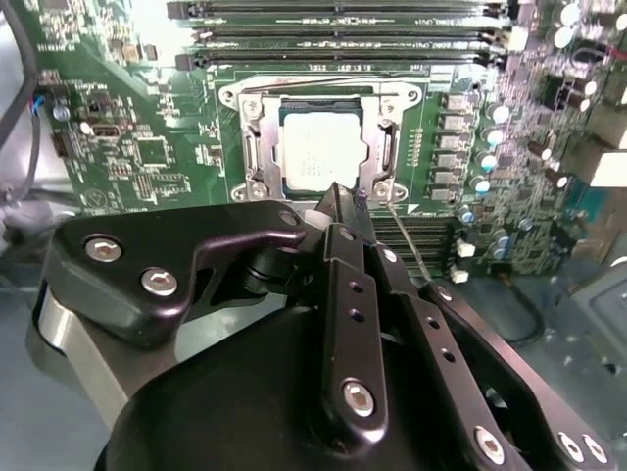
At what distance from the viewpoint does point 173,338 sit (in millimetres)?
74

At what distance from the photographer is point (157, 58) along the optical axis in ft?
0.611

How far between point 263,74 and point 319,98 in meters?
0.030

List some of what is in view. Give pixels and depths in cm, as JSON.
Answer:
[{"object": "cpu", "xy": [323, 148], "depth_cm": 20.4}, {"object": "low green board", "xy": [148, 146], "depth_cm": 21.1}]

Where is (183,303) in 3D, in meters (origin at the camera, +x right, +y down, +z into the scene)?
(-0.023, 0.013, 0.070)

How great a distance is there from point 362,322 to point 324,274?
20mm

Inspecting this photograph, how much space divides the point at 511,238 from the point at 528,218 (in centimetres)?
1.6

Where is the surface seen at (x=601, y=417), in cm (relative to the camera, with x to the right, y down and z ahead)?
(13.2, 8.4, 17.6)

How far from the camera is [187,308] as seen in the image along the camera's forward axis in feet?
0.234

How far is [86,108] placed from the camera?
0.653 ft

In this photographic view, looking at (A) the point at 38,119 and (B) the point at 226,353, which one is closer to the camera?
(B) the point at 226,353

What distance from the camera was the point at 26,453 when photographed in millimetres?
163

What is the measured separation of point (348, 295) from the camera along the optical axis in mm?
87

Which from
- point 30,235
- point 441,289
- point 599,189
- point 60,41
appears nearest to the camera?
point 441,289

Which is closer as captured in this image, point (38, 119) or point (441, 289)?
point (441, 289)

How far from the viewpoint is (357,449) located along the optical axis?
0.194 feet

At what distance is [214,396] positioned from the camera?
2.39 inches

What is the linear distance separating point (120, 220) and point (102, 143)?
15.6cm
